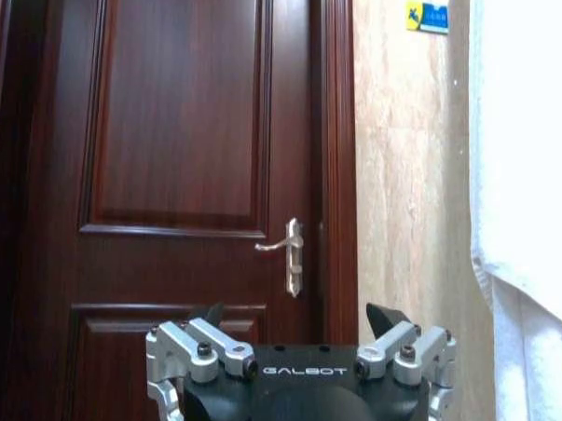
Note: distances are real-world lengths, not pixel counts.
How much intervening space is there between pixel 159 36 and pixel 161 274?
0.452 meters

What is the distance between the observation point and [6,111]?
2.009 feet

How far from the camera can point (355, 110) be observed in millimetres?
728

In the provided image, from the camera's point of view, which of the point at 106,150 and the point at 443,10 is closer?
the point at 106,150

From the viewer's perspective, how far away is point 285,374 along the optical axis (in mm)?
123

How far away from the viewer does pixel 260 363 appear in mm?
129

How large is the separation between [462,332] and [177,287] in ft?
2.225

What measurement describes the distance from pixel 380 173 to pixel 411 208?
0.320 ft

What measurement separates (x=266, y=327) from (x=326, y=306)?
162 mm

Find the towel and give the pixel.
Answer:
(527, 170)

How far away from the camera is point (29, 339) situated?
25.13 inches

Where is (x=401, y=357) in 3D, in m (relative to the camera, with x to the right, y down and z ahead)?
(0.051, 0.047, 0.126)

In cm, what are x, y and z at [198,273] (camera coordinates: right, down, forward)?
(-19.3, 11.2, 71.6)

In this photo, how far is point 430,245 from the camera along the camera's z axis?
717 mm

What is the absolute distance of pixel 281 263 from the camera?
750mm

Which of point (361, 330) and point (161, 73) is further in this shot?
point (161, 73)

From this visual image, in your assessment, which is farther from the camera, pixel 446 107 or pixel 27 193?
pixel 446 107

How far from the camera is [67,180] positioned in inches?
27.08
